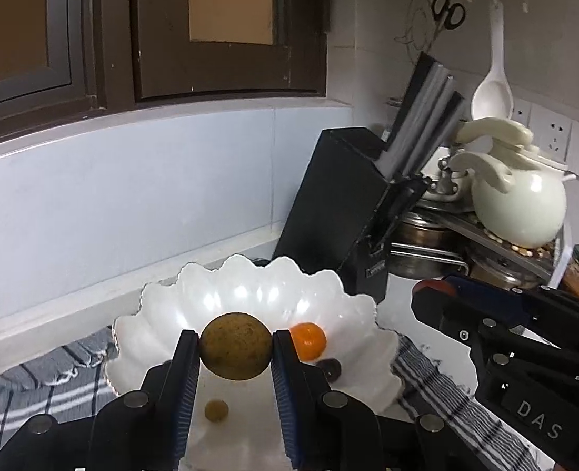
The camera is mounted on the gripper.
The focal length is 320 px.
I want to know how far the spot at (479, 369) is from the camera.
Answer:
I'd say 4.0 inches.
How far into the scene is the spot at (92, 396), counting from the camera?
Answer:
Estimated at 10.5 inches.
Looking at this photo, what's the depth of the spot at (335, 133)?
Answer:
Depth: 14.4 inches.
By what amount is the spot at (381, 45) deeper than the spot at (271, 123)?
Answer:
I'd say 3.1 inches.
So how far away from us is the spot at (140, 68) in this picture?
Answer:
13.5 inches.
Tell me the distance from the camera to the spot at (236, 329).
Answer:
Roughly 4.4 inches.
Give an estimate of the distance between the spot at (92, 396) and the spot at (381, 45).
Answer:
That's roughly 27.8 inches.
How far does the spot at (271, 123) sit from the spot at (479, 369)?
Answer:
I get 16.2 inches.
